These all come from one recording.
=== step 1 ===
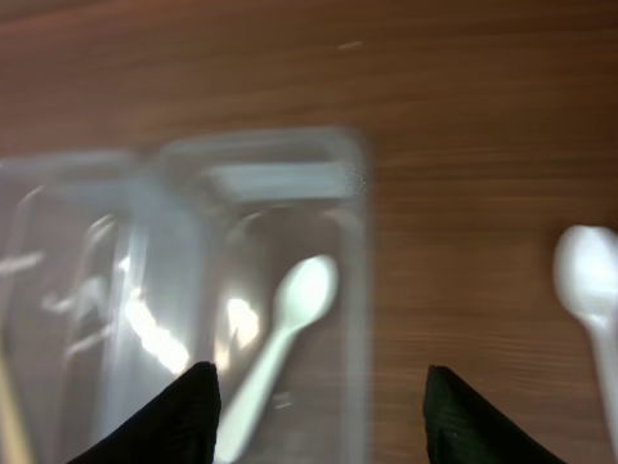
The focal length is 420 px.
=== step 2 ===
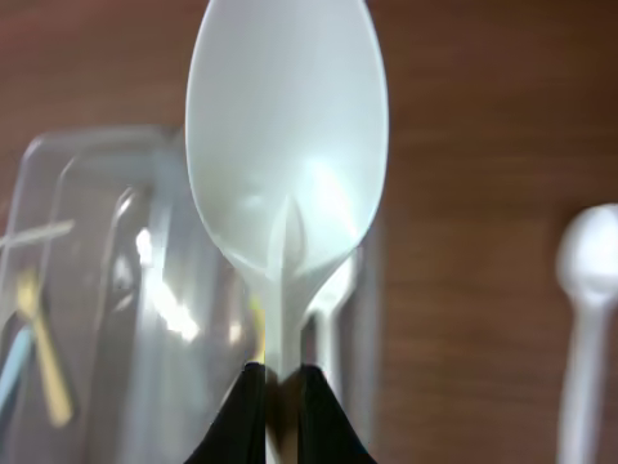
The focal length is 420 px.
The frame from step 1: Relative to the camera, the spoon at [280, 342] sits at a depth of 12.0 inches.
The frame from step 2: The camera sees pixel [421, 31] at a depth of 13.7 inches.
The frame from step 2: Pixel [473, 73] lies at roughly 13.0 inches from the camera.
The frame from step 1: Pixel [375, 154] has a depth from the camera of 12.9 inches.
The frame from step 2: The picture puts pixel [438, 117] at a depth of 13.0 inches.
